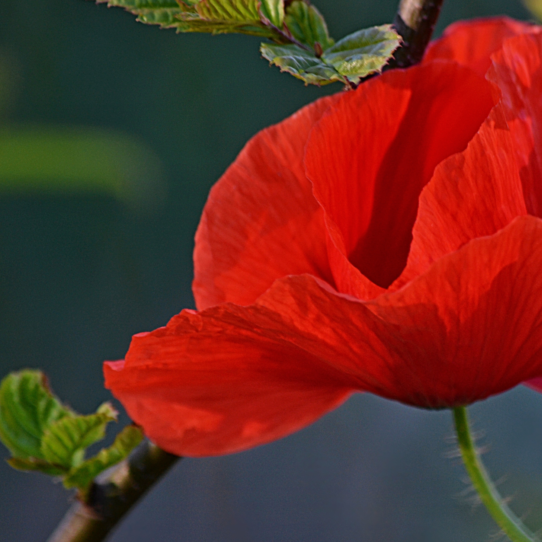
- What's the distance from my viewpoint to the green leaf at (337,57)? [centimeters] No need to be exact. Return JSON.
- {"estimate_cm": 13}
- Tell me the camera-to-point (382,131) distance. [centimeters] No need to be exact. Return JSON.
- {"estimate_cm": 13}
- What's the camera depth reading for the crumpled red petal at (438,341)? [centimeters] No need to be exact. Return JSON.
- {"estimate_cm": 12}
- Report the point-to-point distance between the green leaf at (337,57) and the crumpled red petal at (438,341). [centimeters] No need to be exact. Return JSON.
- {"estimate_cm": 3}
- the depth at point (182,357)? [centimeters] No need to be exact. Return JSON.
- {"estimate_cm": 13}
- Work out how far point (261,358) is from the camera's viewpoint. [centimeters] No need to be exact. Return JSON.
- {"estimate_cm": 13}
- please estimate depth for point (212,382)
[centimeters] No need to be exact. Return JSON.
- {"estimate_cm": 14}
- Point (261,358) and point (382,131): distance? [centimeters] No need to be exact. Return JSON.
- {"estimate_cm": 3}
